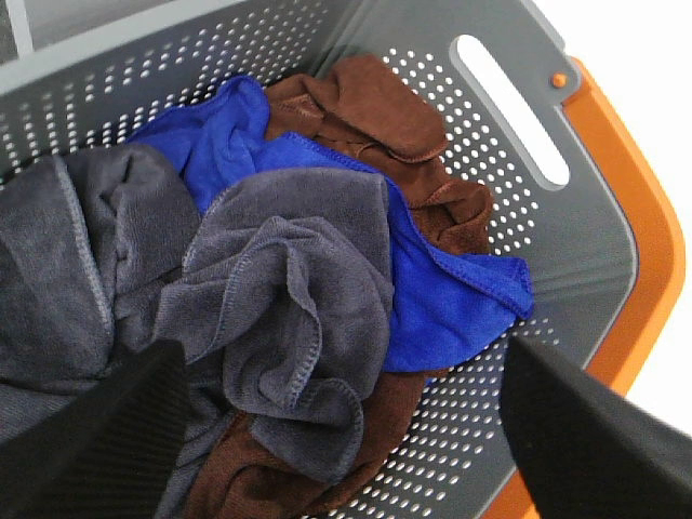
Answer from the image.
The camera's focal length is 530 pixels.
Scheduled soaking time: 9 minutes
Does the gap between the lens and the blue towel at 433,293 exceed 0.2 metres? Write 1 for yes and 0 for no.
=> 1
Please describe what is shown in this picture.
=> The picture shows a perforated basket holding several crumpled cloths in different colours, with dark, blurred gripper parts at the lower edges.
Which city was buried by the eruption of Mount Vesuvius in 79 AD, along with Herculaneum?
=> The city of Pompeii was buried by that eruption.
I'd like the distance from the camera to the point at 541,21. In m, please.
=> 0.303 metres
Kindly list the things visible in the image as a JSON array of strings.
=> ["grey basket with orange trim", "grey cloths", "blue cloth", "brown cloth", "dark gripper fingers"]
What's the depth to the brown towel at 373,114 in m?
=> 0.373 metres
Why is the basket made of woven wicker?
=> It is not wicker; it appears to be plastic.
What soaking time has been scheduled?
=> The scheduled soaking time is 9 minutes.
